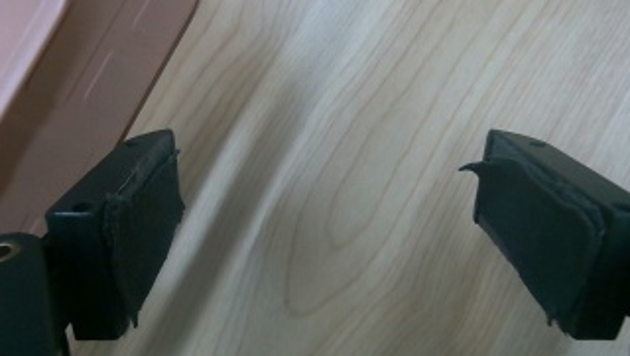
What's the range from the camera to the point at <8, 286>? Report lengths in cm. Roughly 6.0 centimeters from the viewpoint.
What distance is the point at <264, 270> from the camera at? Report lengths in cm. It's about 12.3 centimeters away.
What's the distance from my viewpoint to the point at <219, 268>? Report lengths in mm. 125 millimeters from the camera.
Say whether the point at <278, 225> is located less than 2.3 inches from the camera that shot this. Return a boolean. false
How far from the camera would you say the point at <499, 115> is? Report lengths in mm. Depth: 120 millimeters.
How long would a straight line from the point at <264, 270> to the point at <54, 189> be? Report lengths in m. About 0.063 meters.
